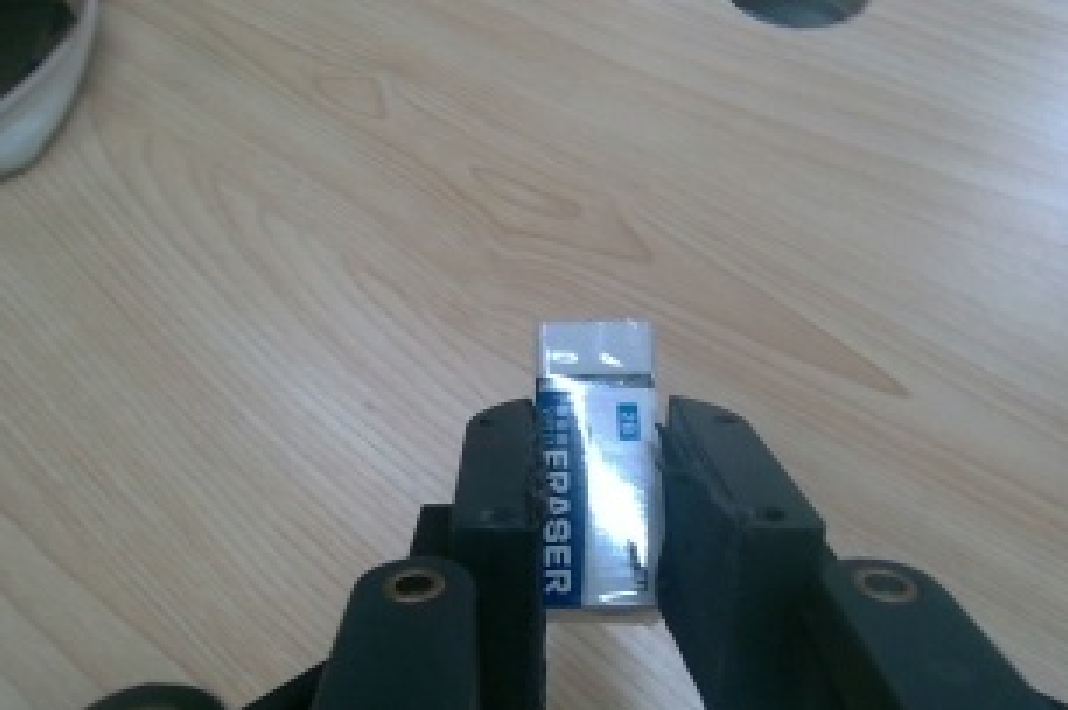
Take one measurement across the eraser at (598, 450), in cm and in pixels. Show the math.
Actual span ≈ 3.6 cm
Opposite edges: (598, 323), (598, 610)
Span in the image = 610 - 323 = 287 px
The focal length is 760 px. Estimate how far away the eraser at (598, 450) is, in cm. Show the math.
Distance = focal length × actual span / span in the image = 760 × 3.6 / 287 = 9.5 cm
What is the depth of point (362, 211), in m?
0.217
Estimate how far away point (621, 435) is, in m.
0.095
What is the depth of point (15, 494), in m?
0.179
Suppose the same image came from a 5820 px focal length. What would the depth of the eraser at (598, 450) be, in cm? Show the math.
Distance = focal length × actual span / span in the image = 5820 × 3.6 / 287 = 73.0 cm
